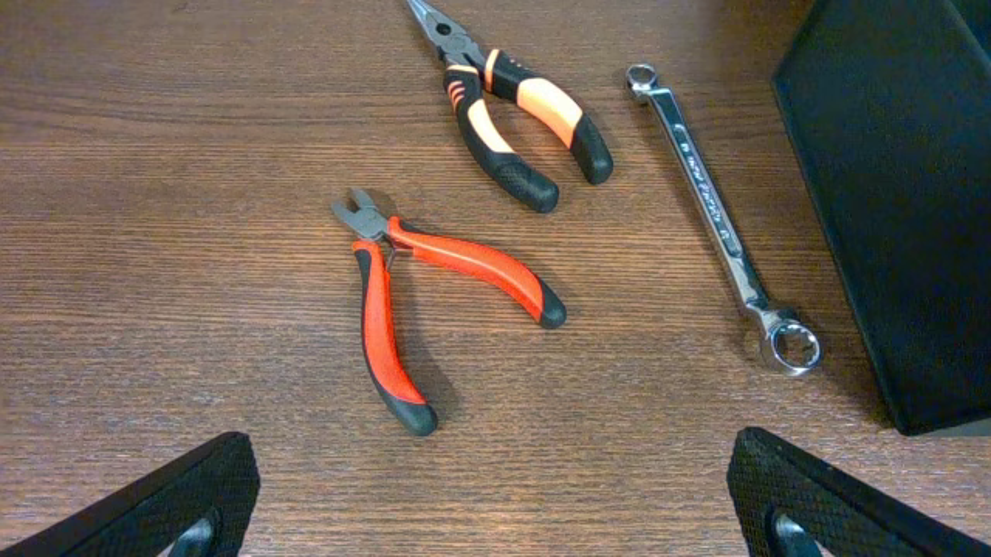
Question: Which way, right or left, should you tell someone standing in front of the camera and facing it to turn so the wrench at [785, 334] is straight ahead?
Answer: left

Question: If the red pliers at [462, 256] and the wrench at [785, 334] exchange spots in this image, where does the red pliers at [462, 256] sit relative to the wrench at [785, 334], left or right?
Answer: right

